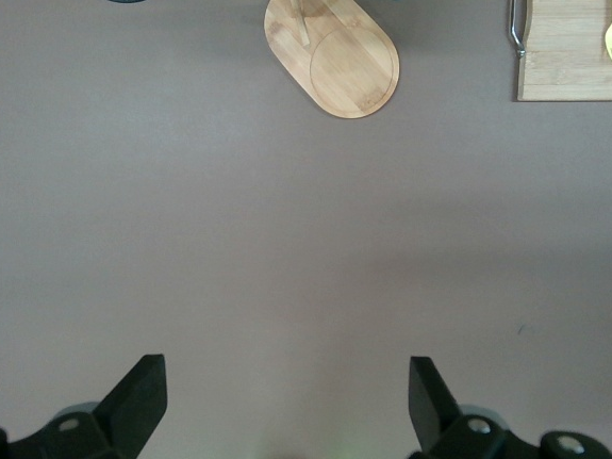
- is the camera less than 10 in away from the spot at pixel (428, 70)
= no
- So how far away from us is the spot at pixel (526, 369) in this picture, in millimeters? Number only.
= 676
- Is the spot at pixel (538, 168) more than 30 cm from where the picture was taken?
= yes
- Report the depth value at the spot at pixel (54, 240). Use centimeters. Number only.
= 66.0
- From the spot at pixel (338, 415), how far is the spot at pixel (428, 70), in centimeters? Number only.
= 57.3
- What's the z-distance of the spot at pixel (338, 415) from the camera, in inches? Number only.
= 27.6
